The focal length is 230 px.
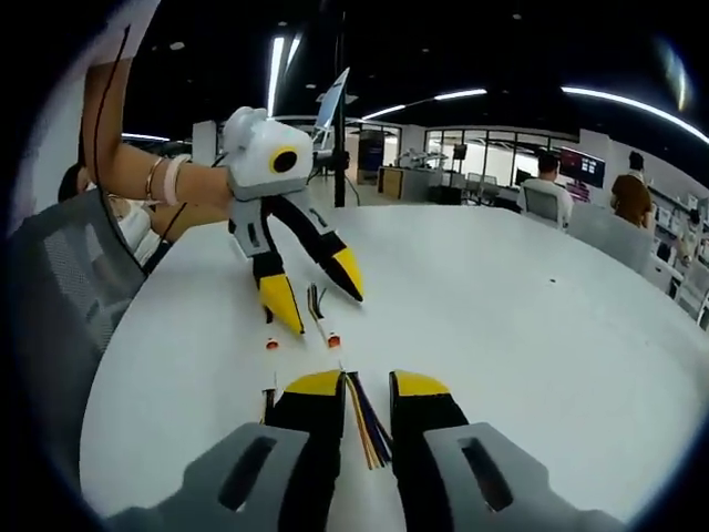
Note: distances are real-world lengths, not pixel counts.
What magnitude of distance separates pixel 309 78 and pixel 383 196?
2.974 metres

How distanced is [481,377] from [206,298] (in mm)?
268

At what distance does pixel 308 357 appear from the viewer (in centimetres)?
15.9

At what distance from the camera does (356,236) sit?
0.403m

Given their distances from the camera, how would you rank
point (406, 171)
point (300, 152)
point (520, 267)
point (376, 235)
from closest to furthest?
1. point (300, 152)
2. point (520, 267)
3. point (376, 235)
4. point (406, 171)

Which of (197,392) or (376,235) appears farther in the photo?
(376,235)

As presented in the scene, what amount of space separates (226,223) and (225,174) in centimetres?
34.0

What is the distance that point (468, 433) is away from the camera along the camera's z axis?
0.168 feet

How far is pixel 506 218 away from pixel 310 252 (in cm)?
74.1

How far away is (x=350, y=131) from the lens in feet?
16.088

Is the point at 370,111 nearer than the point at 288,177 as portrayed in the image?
No

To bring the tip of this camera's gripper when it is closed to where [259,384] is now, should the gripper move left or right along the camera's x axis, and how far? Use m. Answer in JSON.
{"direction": "left", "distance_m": 0.079}

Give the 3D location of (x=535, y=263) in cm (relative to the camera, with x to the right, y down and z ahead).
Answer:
(31.8, -1.3, 34.2)

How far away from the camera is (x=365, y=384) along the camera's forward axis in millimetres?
140

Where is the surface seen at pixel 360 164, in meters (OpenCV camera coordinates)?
(-0.040, -2.525, 5.177)

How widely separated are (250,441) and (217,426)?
0.266 ft

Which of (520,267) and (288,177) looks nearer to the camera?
(288,177)

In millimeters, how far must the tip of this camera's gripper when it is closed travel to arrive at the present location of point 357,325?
69

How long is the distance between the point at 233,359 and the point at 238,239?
0.335 ft

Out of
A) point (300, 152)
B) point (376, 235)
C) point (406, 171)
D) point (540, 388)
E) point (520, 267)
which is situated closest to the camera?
point (540, 388)

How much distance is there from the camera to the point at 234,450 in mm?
44

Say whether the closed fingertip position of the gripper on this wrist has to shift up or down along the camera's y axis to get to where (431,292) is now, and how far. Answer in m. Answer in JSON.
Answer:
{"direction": "up", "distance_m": 0.032}

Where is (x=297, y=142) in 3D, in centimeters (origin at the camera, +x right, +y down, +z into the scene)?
(-5.5, -10.8, 17.1)

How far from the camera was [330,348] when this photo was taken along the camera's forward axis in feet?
0.551

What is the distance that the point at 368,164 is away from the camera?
521.9cm

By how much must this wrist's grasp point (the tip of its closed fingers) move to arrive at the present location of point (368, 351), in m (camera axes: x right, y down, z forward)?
(-0.007, 0.005, 0.039)

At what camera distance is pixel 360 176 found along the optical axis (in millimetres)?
5275
